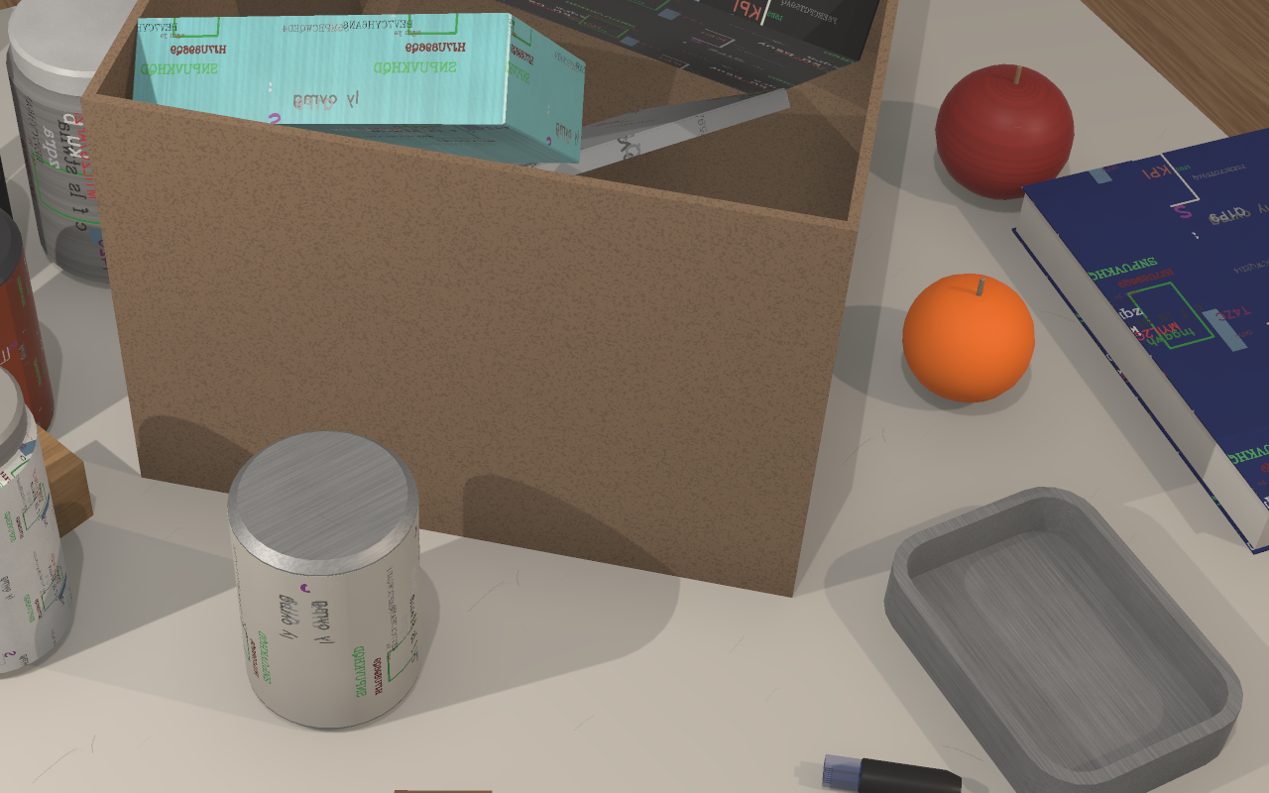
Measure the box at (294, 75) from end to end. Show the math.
Real size: about 17.9 cm
Endpoints: (135, 66), (583, 92)
Size in pixels = sqrt((583 - 135)^2 + (92 - 66)^2) = 449 px
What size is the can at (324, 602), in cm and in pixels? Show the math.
Real size: about 12.6 cm
Endpoints: (321, 430), (327, 727)
Size in pixels = sqrt((327 - 321)^2 + (727 - 430)^2) = 297 px
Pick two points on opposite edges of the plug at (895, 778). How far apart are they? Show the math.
Real size: about 5.6 cm
Endpoints: (823, 771), (961, 785)
Size in pixels = sqrt((961 - 823)^2 + (785 - 771)^2) = 139 px
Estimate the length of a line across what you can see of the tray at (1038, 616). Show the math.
Real size: about 14.6 cm
Endpoints: (963, 514), (1163, 783)
Size in pixels = sqrt((1163 - 963)^2 + (783 - 514)^2) = 335 px
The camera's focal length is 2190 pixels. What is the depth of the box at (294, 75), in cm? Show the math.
Depth = focal length * real size / size in pixels = 2190 * 17.9 / 449 = 87.3 cm
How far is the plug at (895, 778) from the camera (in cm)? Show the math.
Depth = focal length * real size / size in pixels = 2190 * 5.6 / 139 = 88.2 cm
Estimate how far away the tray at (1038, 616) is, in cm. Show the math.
Depth = focal length * real size / size in pixels = 2190 * 14.6 / 335 = 95.4 cm
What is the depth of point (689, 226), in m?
0.822
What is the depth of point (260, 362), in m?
0.923
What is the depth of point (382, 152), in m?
0.824
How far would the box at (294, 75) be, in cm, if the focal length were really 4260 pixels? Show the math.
Depth = focal length * real size / size in pixels = 4260 * 17.9 / 449 = 169.8 cm
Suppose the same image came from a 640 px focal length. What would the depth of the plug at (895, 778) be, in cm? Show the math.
Depth = focal length * real size / size in pixels = 640 * 5.6 / 139 = 25.8 cm
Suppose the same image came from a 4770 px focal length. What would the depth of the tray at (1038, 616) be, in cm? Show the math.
Depth = focal length * real size / size in pixels = 4770 * 14.6 / 335 = 207.9 cm
